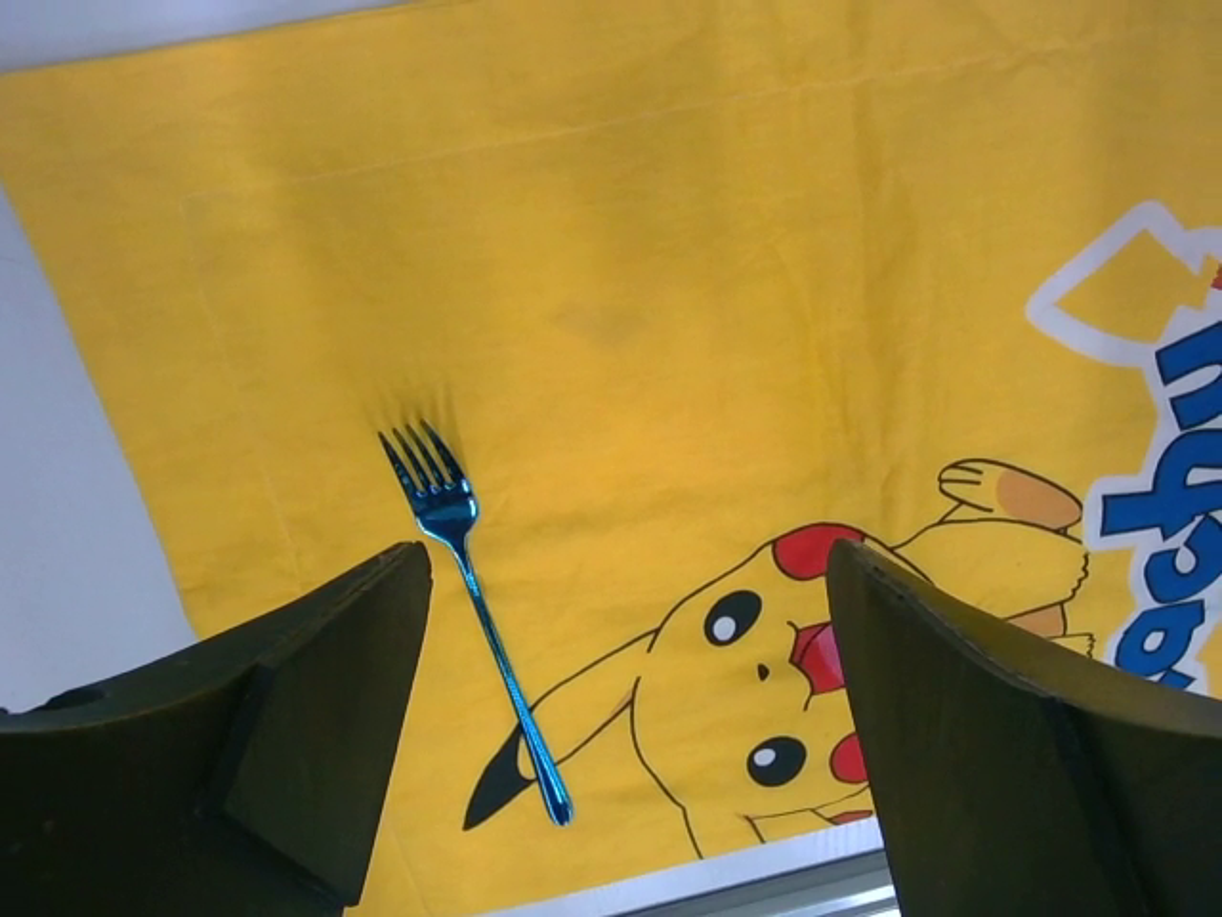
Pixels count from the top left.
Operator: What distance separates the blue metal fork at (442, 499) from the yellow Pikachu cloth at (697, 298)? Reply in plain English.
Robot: roughly 12.2 centimeters
